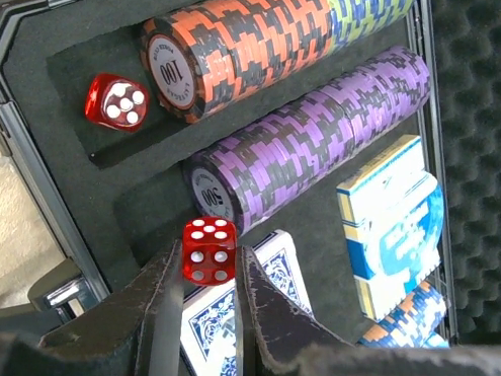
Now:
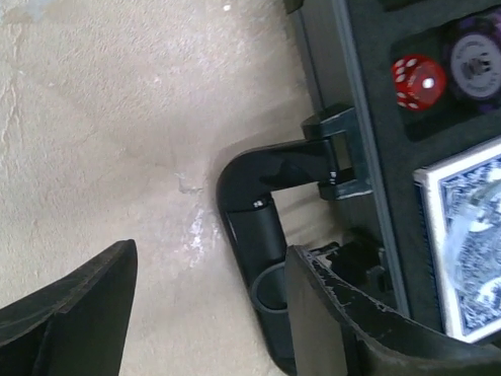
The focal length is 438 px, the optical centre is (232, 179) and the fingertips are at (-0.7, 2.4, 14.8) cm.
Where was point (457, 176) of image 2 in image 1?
[207, 310]
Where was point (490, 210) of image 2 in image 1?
[241, 333]
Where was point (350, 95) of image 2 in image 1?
[76, 261]
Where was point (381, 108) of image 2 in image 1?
[114, 266]
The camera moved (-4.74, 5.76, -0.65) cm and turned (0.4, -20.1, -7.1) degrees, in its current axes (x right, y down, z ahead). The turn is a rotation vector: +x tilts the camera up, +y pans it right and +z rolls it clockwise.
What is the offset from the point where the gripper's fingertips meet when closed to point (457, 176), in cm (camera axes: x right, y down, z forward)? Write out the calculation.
Match in image 1: (207, 310)
Lens distortion: small
Corrected for the turn = (207, 310) rotated by (-0.4, 20.1, 7.1) degrees = (347, 324)
Parallax in y = 324 - 176 = 148 px
Pixels from centre = 324 - 179 = 145 px
Depth = (focal length * move down - pixels from centre * move ahead) / parallax = (438 * 5.76 - 145 * (-0.65)) / 148 = (2522.88 - (-94.25)) / 148 = 2617.13 / 148 = 17.7 cm
Right of the camera = (x - centre x) * depth / focal length = (457 - 232) * 17.7 / 438 = 9.1 cm
Down from the camera = (y - centre y) * depth / focal length = (176 - 179) * 17.7 / 438 = -0.1 cm
Offset = (right, down, depth) - fingertips = (9.1, -0.1, 17.7) - (-0.7, 2.4, 14.8) = (9.8, -2.5, 2.9) cm
Is that point where the fingertips would close? no
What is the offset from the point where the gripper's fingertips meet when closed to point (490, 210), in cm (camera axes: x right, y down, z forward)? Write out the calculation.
Match in image 1: (241, 333)
Lens distortion: small
Corrected for the turn = (241, 333) rotated by (-0.4, 20.1, 7.1) degrees = (381, 356)
Parallax in y = 356 - 210 = 146 px
Pixels from centre = 356 - 179 = 177 px
Depth = (focal length * move down - pixels from centre * move ahead) / parallax = (438 * 5.76 - 177 * (-0.65)) / 146 = (2522.88 - (-115.05)) / 146 = 2637.93 / 146 = 18.1 cm
Right of the camera = (x - centre x) * depth / focal length = (490 - 232) * 18.1 / 438 = 10.7 cm
Down from the camera = (y - centre y) * depth / focal length = (210 - 179) * 18.1 / 438 = 1.3 cm
Offset = (right, down, depth) - fingertips = (10.7, 1.3, 18.1) - (-0.7, 2.4, 14.8) = (11.4, -1.1, 3.3) cm
Is that point where the fingertips would close? no
